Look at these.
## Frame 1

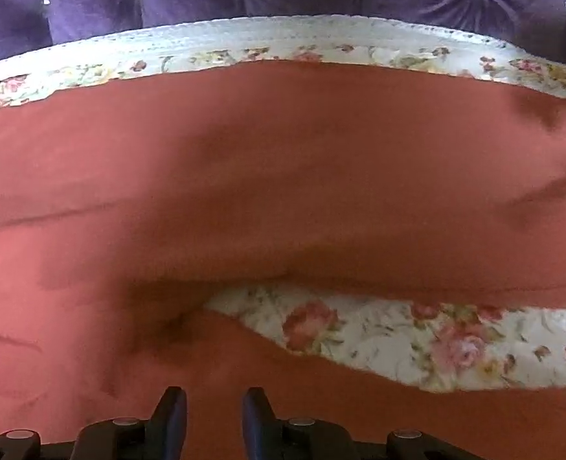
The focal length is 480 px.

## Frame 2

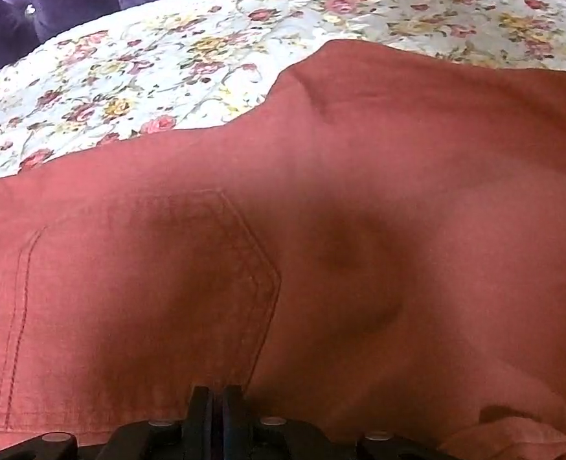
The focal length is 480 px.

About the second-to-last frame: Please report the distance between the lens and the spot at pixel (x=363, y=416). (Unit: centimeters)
I'd estimate 18.1 cm.
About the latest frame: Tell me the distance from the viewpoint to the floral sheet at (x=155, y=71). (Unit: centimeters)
Maybe 34.5 cm.
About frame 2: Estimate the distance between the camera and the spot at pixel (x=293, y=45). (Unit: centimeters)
Maybe 33.1 cm.
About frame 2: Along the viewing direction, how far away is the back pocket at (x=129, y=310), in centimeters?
The back pocket at (x=129, y=310) sits about 16.9 cm away.
